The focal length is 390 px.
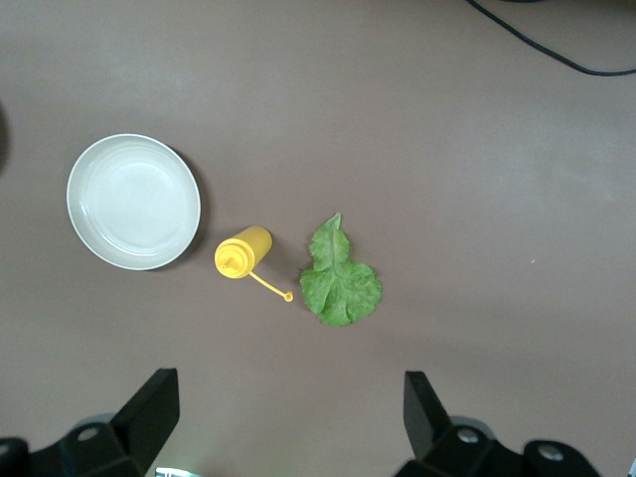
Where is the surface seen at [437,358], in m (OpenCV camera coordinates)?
(0.186, 0.187, 0.607)

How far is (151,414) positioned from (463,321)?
0.550 m

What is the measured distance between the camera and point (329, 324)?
59.2cm

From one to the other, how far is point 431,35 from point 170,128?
394mm

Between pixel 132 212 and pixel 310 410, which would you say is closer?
pixel 132 212

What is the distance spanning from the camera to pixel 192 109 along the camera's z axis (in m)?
0.556

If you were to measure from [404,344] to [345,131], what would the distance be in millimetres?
339

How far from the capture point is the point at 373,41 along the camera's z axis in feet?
1.745

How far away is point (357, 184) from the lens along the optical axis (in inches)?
22.30

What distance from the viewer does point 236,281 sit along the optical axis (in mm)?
598

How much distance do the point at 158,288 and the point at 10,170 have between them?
0.934 ft

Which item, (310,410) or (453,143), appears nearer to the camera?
(453,143)

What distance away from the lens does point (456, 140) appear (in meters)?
0.550

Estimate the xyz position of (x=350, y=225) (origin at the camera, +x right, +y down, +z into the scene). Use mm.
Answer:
(44, -23, 577)

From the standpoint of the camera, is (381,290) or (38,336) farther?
(38,336)

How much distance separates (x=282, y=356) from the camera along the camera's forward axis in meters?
0.616

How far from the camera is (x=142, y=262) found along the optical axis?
0.576m

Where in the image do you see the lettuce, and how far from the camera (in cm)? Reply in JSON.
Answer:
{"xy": [340, 278], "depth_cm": 57.4}
